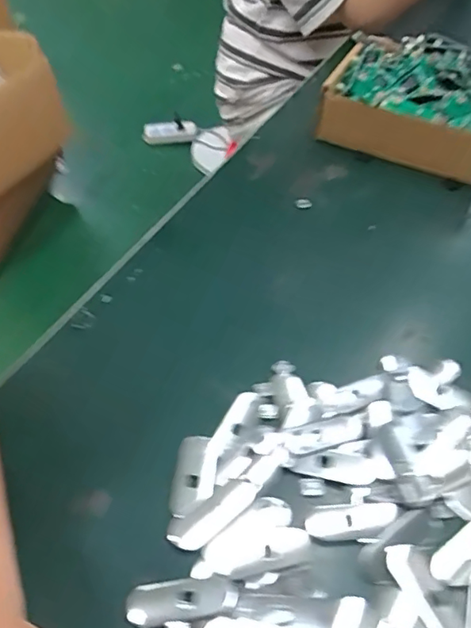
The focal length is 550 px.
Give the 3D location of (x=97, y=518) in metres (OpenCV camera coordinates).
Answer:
(-0.076, 0.112, 0.299)

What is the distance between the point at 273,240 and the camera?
1.496 ft

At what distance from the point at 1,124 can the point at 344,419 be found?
115.0 centimetres

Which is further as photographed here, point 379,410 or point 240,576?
point 379,410

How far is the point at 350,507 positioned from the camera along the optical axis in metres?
0.307

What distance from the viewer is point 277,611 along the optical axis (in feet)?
0.890

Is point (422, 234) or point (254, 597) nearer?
point (254, 597)

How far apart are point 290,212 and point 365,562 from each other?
0.949ft

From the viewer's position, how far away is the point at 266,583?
28.0 centimetres

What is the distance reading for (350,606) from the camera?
0.274 m

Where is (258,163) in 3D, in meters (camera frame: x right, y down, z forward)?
(0.021, -0.142, 0.520)

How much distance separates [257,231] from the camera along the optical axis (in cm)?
46.3

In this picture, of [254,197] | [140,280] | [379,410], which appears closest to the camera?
[379,410]

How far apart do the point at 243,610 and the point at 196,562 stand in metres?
0.033

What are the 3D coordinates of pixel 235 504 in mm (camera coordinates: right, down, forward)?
(0, 107, 305)

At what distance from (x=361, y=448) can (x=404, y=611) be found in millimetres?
88

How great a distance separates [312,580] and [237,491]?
0.061 metres

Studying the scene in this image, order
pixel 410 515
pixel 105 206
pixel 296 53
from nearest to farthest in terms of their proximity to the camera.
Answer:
1. pixel 410 515
2. pixel 296 53
3. pixel 105 206

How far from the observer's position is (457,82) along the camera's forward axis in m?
0.487

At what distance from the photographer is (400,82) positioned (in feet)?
1.644

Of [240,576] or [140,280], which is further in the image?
[140,280]

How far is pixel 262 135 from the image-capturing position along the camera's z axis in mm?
547
